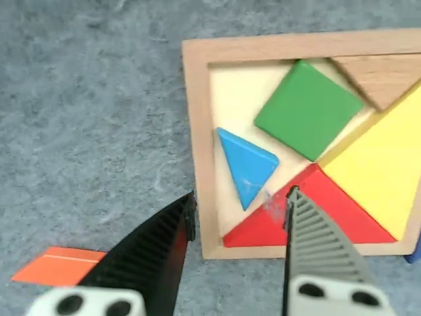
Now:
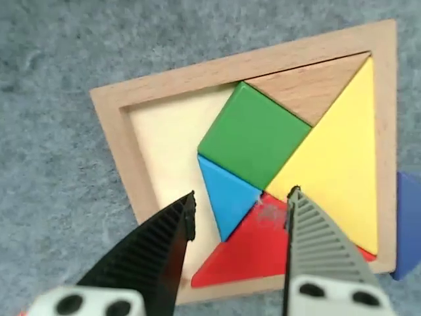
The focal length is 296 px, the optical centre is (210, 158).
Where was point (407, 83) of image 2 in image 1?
out of view
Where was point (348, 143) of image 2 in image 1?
[405, 133]
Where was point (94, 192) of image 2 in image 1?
[155, 140]
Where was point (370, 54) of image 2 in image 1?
out of view
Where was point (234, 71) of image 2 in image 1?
[323, 47]
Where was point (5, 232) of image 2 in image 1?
[56, 167]
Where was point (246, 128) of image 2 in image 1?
[319, 103]
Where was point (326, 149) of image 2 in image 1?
[385, 135]
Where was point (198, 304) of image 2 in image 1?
[224, 261]
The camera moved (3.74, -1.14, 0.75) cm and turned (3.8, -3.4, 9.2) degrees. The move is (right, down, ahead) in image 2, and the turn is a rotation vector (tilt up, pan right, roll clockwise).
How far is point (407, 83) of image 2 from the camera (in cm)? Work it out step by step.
Match in image 1: out of view, so can't triangulate
Depth by eye ~ 12.4 cm
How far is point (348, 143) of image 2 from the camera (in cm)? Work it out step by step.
Match in image 1: (405, 133)
Lens distortion: small
With the camera's turn undone = (405, 133) rotated by (-3.8, 3.4, -9.2) degrees = (424, 119)
Parallax in x = 424 - 348 = 76 px
Pixels from centre = 424 - 210 = 214 px
Depth = (focal length * move right - pixels from centre * move ahead) / parallax = (296 * 3.74 - 214 * 0.75) / 76 = (1107.04 - 160.5) / 76 = 946.54 / 76 = 12.5 cm
